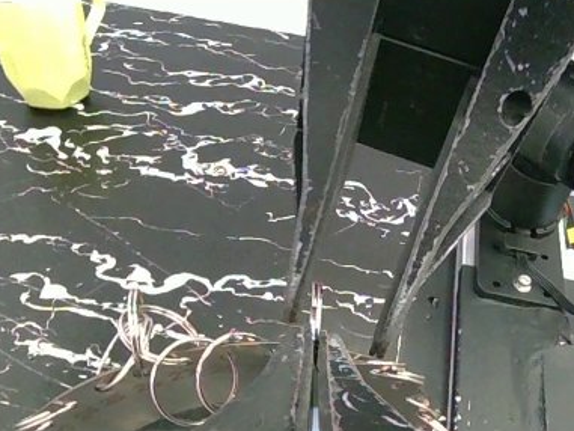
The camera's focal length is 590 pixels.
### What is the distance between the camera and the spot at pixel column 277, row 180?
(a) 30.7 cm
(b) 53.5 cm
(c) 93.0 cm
(b) 53.5 cm

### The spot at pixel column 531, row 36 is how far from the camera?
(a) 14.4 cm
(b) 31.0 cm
(a) 14.4 cm

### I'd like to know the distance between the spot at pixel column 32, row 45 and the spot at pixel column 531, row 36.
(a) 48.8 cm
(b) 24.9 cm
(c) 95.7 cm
(a) 48.8 cm

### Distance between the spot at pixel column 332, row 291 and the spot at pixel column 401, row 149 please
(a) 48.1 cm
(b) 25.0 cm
(b) 25.0 cm

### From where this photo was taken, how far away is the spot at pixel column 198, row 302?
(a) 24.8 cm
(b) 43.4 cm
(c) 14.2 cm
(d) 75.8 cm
(b) 43.4 cm

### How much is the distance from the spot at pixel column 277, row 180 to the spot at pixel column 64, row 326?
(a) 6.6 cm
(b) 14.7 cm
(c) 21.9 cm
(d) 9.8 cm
(c) 21.9 cm

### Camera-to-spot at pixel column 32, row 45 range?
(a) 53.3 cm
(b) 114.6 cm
(a) 53.3 cm

